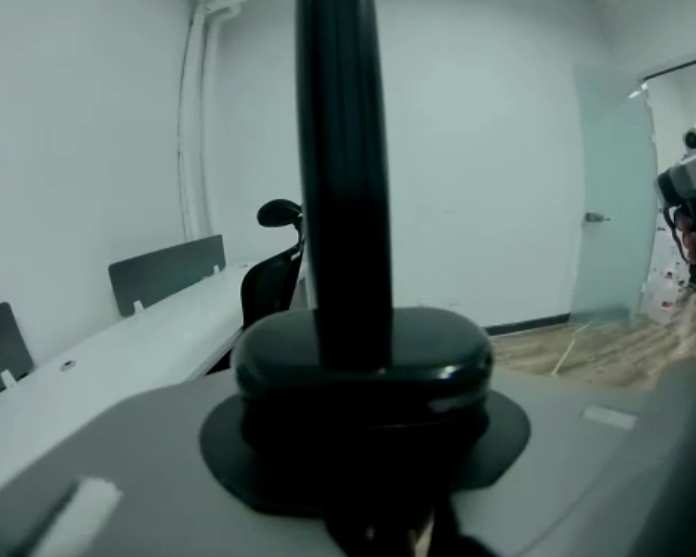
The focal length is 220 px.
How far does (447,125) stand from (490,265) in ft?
3.771

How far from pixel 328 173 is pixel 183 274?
1409 millimetres

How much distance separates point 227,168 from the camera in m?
1.436

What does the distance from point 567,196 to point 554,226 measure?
29.9cm

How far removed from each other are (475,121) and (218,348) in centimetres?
201.1

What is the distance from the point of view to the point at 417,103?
1251 mm

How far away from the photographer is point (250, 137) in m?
1.352

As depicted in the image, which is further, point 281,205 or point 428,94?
point 428,94

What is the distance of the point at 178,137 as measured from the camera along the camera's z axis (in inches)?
41.79

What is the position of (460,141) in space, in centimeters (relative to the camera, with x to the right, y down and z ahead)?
(82.2, -97.7, 131.6)

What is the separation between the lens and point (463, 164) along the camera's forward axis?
1.372 meters

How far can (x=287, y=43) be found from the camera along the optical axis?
1084mm

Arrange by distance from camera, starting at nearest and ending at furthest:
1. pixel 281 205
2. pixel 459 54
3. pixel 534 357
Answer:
1. pixel 281 205
2. pixel 459 54
3. pixel 534 357

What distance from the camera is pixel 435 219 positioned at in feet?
5.050

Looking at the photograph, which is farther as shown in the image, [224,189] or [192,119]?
[224,189]

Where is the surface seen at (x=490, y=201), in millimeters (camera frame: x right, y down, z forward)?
(1090, -564, 1445)

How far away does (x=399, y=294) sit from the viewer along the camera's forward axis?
1.788 m
